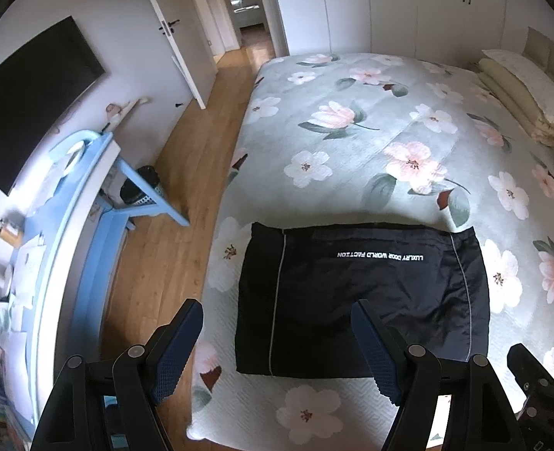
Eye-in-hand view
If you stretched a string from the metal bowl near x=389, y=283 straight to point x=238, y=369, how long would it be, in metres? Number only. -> not in the image
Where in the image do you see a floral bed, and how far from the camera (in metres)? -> x=361, y=128, 0.725 m
